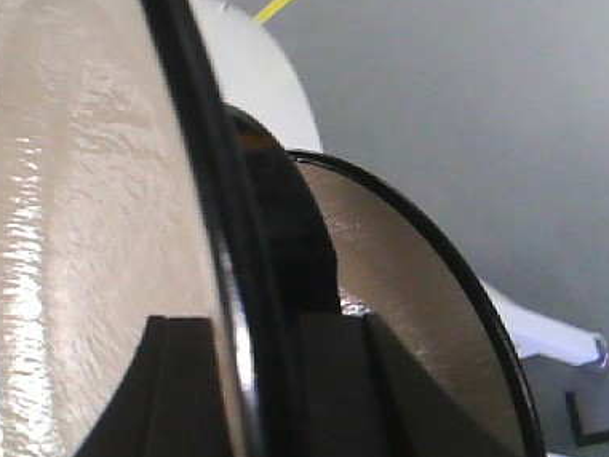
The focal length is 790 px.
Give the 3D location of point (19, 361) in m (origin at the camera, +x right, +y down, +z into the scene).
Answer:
(-0.082, 0.038, 0.228)

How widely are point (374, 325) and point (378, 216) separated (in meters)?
0.269

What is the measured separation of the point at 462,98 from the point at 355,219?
1369mm

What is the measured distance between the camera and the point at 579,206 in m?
1.401

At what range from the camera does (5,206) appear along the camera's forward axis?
22.1cm

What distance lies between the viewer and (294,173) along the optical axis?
6.59 inches

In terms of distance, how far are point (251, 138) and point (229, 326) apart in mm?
76

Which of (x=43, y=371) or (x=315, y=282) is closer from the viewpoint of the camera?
(x=315, y=282)

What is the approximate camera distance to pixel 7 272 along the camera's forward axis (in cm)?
22.7

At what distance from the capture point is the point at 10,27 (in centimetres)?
19.1

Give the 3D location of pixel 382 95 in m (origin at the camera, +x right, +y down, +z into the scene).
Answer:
(0.186, -0.317, 1.864)

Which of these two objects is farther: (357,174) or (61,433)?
(357,174)

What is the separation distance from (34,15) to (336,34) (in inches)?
77.23

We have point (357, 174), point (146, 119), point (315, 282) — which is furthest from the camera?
point (357, 174)

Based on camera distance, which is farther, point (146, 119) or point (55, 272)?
point (55, 272)

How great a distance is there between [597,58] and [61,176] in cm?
141.1

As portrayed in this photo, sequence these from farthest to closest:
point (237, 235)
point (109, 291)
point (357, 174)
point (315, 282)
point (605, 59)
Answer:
point (605, 59) > point (357, 174) > point (109, 291) > point (315, 282) > point (237, 235)

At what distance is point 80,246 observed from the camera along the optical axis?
0.204 metres

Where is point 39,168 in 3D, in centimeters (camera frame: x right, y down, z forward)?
(-7.1, -1.6, 20.9)

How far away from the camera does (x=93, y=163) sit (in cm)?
19.0

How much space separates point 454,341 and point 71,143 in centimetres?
17.5

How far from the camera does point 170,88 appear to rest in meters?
0.101

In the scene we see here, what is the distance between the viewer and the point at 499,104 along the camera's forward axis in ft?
5.216
